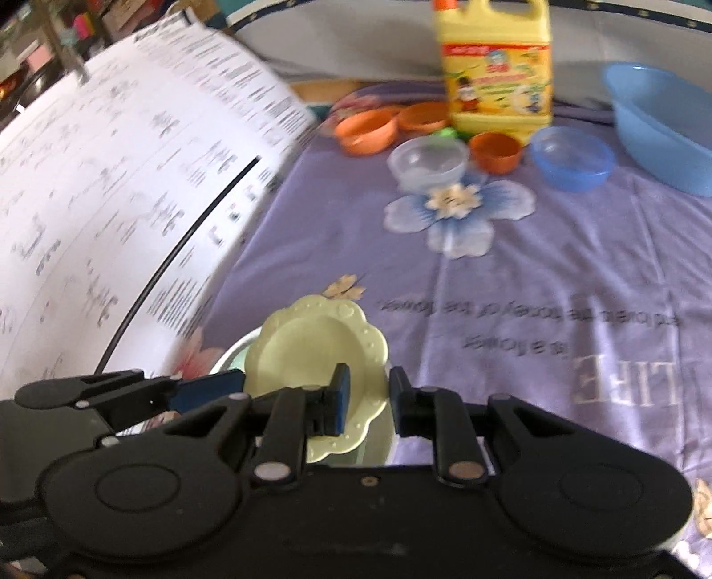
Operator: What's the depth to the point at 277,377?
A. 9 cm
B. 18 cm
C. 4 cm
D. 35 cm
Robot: B.
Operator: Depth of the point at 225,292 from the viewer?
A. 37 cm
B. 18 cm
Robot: A.
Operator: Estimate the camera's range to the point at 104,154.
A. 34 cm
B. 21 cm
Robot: A.
